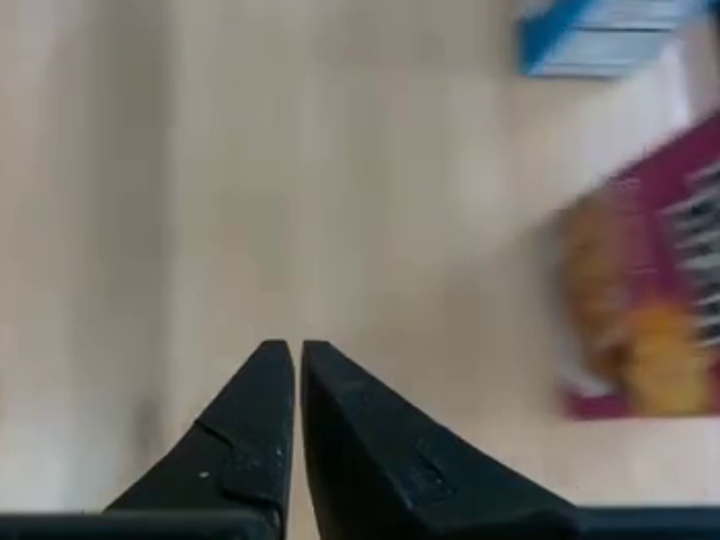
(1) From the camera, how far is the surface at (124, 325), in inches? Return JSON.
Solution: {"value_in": 10.5}
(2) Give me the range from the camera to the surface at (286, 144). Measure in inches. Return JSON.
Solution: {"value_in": 10.0}
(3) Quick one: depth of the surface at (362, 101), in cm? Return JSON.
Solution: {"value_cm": 26.6}
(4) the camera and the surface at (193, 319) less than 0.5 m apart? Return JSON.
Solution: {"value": true}
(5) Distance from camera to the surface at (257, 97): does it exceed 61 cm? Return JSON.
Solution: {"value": false}
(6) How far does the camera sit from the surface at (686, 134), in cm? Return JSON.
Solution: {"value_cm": 19.0}
